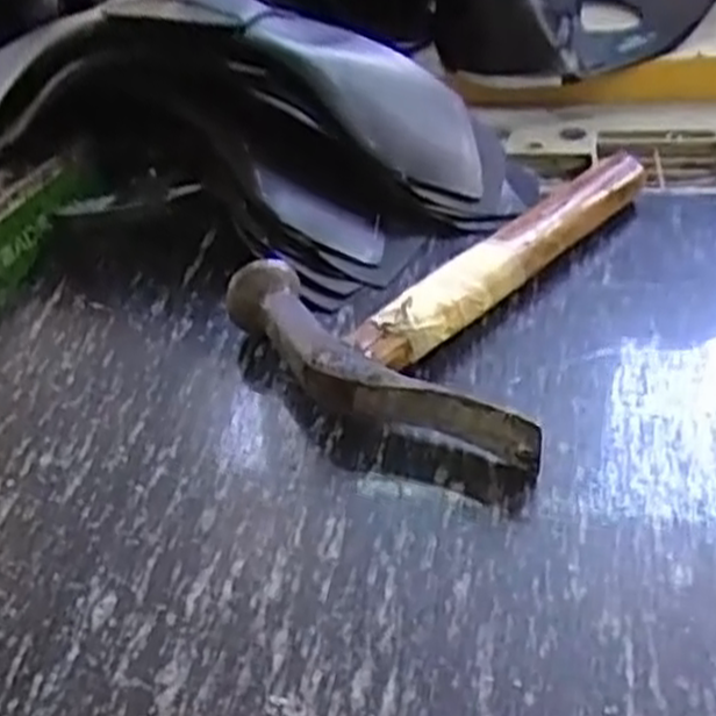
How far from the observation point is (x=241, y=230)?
0.446 m

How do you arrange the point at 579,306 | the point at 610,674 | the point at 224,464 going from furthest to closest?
the point at 579,306 → the point at 224,464 → the point at 610,674

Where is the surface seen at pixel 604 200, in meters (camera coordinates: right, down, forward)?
(0.113, -0.072, 0.437)

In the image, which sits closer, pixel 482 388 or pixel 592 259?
pixel 482 388

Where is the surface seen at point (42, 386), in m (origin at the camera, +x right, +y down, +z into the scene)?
(-0.132, 0.012, 0.386)

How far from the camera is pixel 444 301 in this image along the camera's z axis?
14.44 inches

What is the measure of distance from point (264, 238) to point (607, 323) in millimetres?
158

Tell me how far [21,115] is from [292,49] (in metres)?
0.143

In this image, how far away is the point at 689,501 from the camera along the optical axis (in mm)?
309

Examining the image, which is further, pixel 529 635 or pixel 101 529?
pixel 101 529

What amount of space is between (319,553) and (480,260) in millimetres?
147

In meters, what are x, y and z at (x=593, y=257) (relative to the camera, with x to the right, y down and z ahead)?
(0.107, -0.046, 0.431)

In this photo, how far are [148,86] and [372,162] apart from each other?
11.5 cm

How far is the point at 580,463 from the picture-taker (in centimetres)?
32.4

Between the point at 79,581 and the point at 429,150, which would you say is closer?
the point at 79,581

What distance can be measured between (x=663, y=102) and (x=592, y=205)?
21.4 centimetres

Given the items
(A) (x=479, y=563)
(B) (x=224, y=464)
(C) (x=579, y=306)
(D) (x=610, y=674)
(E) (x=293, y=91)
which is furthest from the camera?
(E) (x=293, y=91)

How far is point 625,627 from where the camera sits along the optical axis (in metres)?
0.272

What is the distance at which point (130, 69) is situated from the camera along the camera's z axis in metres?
0.448

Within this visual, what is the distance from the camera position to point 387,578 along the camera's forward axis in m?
0.292

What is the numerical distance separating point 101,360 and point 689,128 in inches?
14.92

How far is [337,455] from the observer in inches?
13.36

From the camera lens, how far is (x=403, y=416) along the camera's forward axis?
0.337 metres
